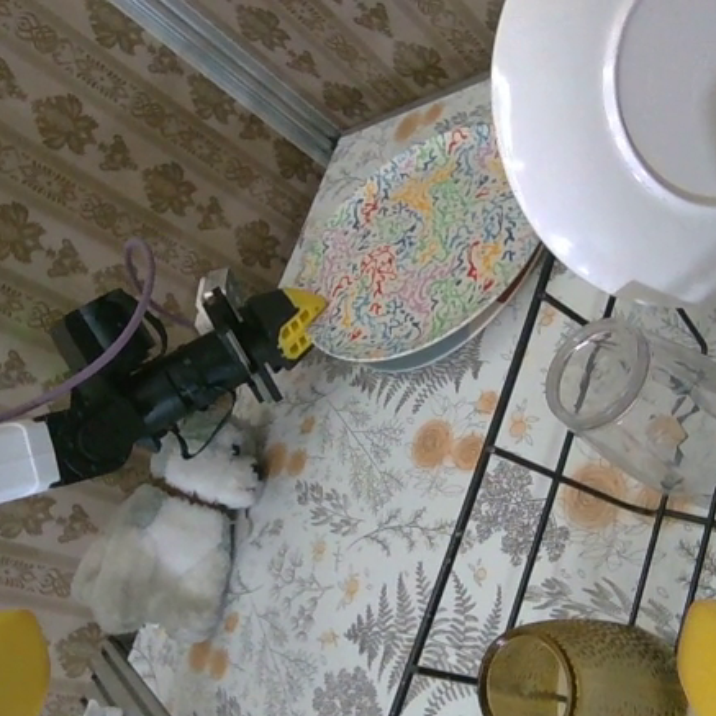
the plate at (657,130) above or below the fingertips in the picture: above
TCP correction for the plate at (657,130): right by 5.2 in, up by 2.3 in
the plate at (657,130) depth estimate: 10.9 in
